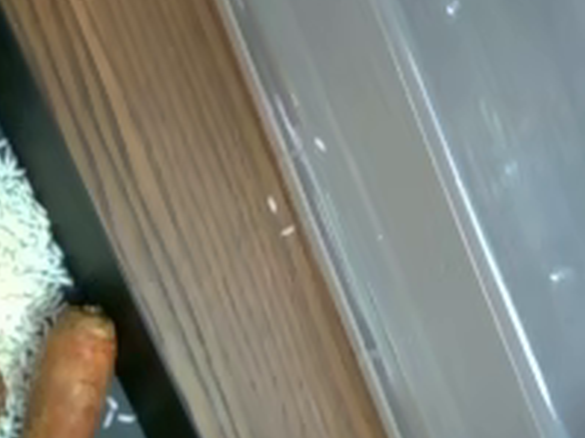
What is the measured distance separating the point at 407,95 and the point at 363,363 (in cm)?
15.0

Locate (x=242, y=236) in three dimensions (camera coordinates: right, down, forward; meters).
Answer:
(-0.020, 0.007, 0.372)

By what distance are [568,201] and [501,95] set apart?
54mm

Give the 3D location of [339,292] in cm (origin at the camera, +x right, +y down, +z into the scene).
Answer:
(1.6, 2.8, 38.9)

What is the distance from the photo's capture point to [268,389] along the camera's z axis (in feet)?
1.246

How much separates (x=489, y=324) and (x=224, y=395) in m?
0.115

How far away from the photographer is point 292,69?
0.367 m

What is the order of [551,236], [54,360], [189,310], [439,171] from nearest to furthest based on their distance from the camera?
[439,171], [54,360], [189,310], [551,236]

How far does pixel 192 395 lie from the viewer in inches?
14.39

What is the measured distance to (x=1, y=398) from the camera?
323 millimetres

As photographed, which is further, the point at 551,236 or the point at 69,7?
the point at 551,236

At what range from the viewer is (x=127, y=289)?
348 millimetres

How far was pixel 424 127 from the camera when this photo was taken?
276 millimetres

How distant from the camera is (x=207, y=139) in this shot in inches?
14.34

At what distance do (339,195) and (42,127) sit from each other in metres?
0.116

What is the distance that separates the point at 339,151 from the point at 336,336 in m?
0.075

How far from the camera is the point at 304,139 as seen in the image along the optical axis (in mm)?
374

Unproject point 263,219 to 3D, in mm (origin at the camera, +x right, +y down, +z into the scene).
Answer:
(-13, 0, 376)

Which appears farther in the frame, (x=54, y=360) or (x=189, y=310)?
(x=189, y=310)

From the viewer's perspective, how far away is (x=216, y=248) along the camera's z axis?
368 mm

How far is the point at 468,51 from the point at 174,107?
4.93 inches

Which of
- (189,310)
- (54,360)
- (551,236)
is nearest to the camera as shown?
(54,360)
